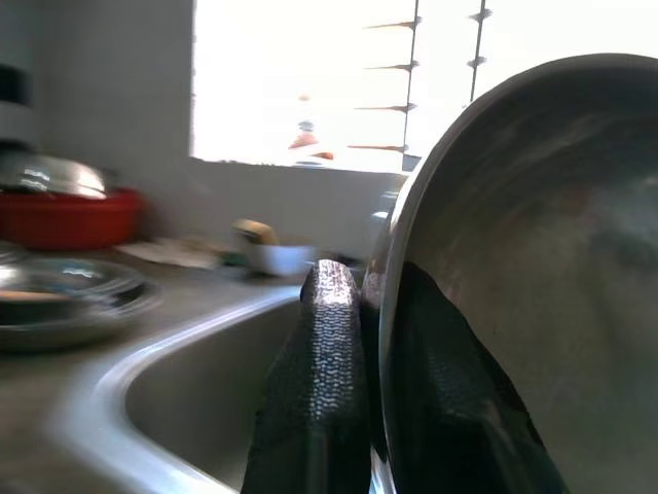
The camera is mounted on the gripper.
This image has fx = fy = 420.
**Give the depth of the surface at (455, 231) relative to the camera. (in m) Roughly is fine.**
0.12 m.

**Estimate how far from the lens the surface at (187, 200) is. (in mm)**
913 mm or so.

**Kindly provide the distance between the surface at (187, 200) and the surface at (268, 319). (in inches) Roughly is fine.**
I get 19 in.

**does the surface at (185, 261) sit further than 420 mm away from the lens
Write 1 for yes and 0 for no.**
1

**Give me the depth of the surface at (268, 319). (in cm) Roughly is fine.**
It's 54 cm away.

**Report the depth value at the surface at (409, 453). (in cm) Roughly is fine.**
Somewhere near 6 cm.

